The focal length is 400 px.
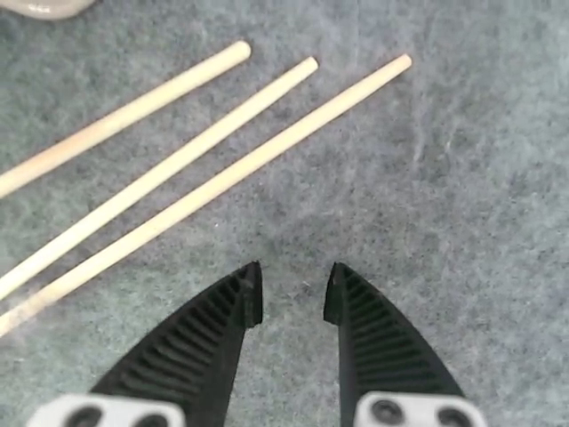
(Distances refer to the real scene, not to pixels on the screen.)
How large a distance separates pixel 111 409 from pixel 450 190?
12.1cm

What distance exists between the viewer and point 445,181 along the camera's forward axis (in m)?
0.141

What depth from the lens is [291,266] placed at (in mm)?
141

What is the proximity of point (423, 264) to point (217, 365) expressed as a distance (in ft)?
0.284

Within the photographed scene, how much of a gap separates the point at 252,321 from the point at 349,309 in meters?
0.028

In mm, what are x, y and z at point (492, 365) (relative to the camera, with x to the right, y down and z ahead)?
(80, 59, 153)

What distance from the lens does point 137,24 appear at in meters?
0.127

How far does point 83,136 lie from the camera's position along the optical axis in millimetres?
130

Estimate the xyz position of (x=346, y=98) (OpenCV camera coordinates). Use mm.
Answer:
(22, -37, 134)

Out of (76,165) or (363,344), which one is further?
(76,165)

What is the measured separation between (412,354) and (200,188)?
0.267 feet

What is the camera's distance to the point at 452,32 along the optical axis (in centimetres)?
13.5

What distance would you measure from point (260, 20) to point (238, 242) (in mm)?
73

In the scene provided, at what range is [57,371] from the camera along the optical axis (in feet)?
0.454

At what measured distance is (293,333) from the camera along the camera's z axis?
14.4 cm

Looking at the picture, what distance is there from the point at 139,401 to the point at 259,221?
7.4 cm

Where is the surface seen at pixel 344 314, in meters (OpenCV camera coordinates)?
(0.017, 0.029, 0.110)

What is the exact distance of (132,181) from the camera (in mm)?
134

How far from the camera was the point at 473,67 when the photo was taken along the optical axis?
137mm

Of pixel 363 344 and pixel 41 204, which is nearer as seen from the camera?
pixel 363 344
